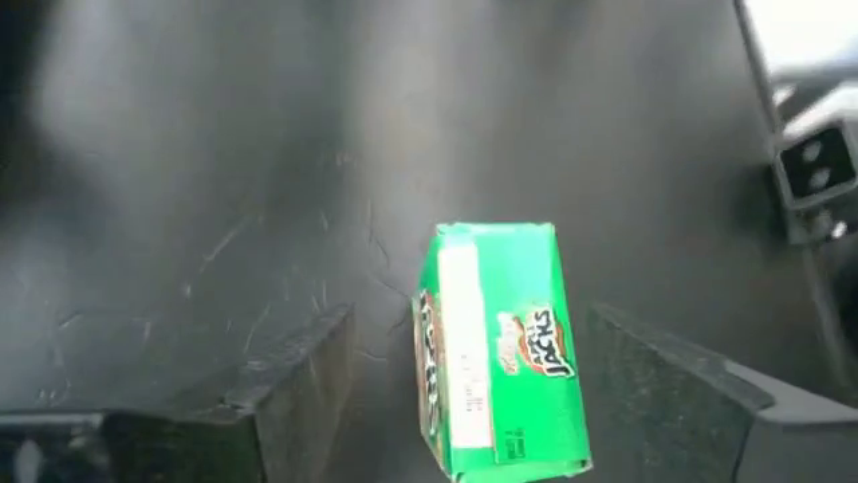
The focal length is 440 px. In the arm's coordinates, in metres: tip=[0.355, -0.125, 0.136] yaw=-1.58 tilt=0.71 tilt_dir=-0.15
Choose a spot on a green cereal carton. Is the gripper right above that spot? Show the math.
Green cereal carton: pixel (502, 407)
Spot straight below the gripper: (465, 327)
Gap right in the image ≈ 0.009 m
Gap up in the image ≈ -0.020 m
Image right, in the arm's axes = (cos(yaw), sin(yaw)) = (cos(-1.58), sin(-1.58)) = (-0.009, -1.000)
Image up, in the arm's axes = (-sin(yaw), cos(yaw)) = (1.000, -0.009)
Move = gap right * image right + gap up * image up = 0.009 * (-0.009, -1.000) + (-0.020) * (1.000, -0.009) = (-0.020, -0.009) m
Target = tip + move = (0.355, -0.125) + (-0.020, -0.009) = (0.335, -0.134) m
Distance to move = sqrt((-0.020)^2 + (-0.009)^2) = 0.022 m
Lined up (within 0.02 m)? 0.022 >= 0.02, so no
